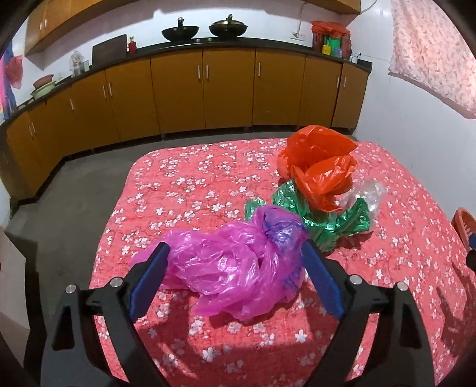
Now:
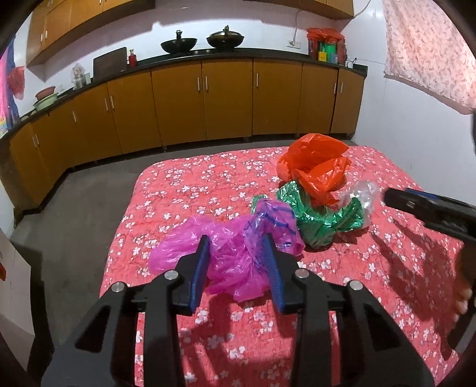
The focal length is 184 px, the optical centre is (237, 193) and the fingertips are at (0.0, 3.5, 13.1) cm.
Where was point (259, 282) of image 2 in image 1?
[270, 296]
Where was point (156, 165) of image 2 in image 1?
[151, 154]
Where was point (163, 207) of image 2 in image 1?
[156, 201]
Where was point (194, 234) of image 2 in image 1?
[187, 237]
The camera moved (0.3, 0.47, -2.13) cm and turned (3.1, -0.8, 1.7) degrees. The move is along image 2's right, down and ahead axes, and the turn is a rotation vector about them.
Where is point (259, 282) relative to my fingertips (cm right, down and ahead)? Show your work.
In image 1: (270, 296)
Lens distortion: too large to triangulate
Depth by eye ≈ 10.9 cm
Right of the camera ≈ 1.4 cm
Down from the camera ≈ 5.7 cm
Offset = (right, down, depth) − fingertips = (1.4, 5.7, 10.9) − (0.0, 3.5, 13.1) = (1.4, 2.2, -2.2) cm
Would the fingertips close on that exact spot? maybe
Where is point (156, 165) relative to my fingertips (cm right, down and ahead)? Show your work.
In image 1: (151, 154)
Lens distortion: small
Corrected for the turn = (151, 154) rotated by (-3.1, 0.8, -1.7) degrees = (154, 167)
Parallax in x = 154 − 156 = -2 px, too small to triangulate
Depth by eye ≈ 31.5 cm
Right of the camera ≈ -15.1 cm
Down from the camera ≈ -5.3 cm
Offset = (right, down, depth) − fingertips = (-15.1, -5.3, 31.5) − (0.0, 3.5, 13.1) = (-15.1, -8.8, 18.4) cm
Would the fingertips close on that exact spot? no
